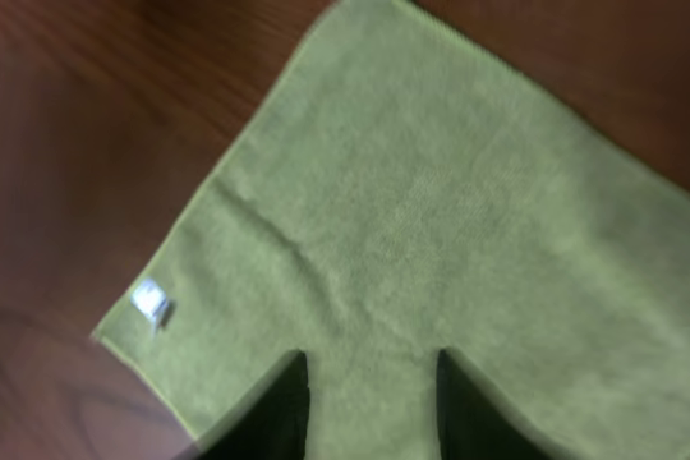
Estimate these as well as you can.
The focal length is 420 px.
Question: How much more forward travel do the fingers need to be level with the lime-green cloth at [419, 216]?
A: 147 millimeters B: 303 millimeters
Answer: A

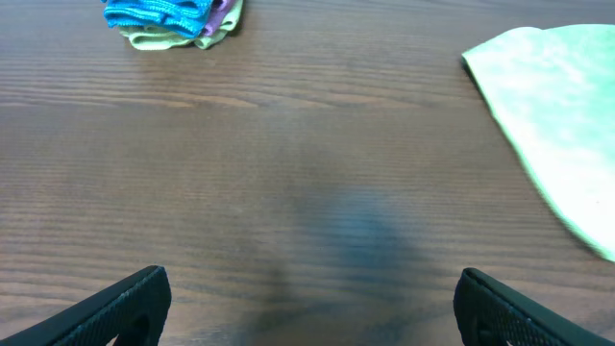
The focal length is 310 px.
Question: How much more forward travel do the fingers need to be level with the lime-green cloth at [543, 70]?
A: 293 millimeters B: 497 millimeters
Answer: A

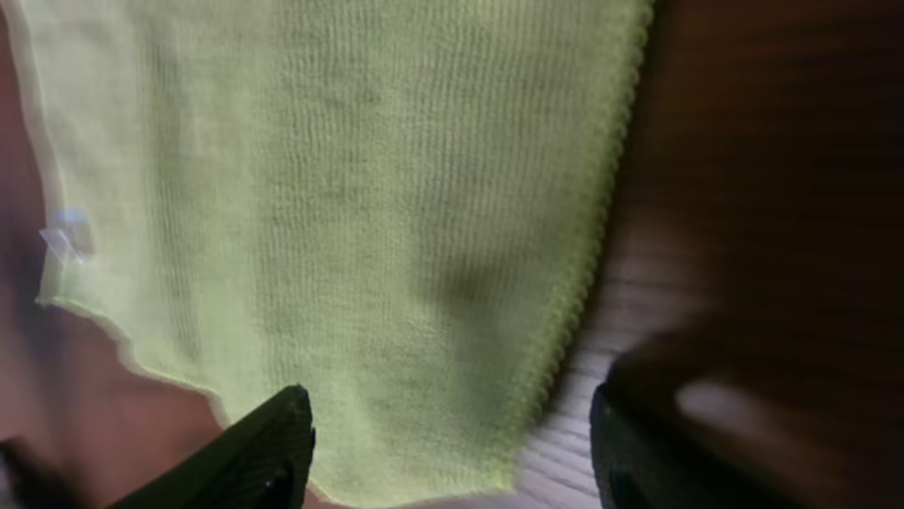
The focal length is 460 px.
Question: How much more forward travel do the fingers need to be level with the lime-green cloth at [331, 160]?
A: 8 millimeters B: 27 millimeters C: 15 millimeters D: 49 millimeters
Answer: D

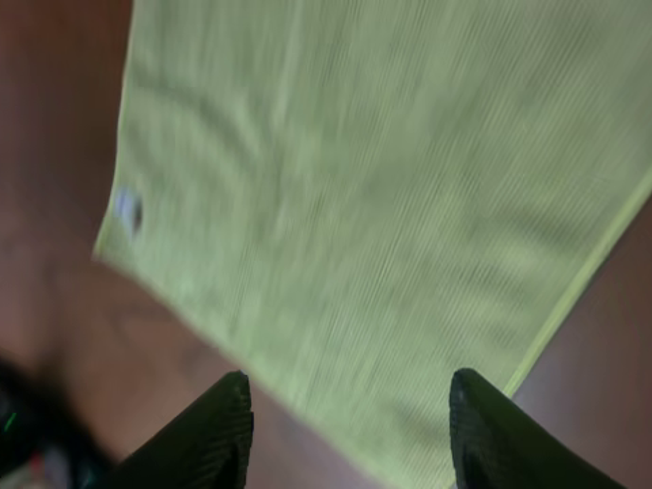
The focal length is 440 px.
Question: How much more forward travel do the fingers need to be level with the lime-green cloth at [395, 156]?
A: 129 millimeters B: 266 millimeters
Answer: A

